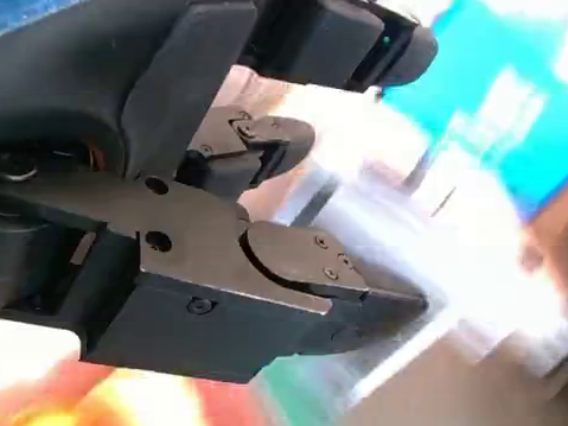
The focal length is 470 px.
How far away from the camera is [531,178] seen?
1.092 metres

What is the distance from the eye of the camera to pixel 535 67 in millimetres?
1004

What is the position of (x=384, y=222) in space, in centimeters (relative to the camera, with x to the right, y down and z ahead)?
(20.8, 1.9, 98.6)

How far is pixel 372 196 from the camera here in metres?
0.968

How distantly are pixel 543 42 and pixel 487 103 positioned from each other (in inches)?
6.12

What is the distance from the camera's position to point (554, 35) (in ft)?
3.235

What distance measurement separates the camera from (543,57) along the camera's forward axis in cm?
99.9

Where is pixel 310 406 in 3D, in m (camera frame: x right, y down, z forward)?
(0.024, 0.179, 0.433)

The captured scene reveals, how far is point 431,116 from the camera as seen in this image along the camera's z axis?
3.402 ft

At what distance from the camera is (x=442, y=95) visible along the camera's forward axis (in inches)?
40.12

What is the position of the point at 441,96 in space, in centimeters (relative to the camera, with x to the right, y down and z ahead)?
(33.6, -24.9, 102.0)

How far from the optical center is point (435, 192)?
3.377 feet

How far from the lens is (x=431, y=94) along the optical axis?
40.00 inches
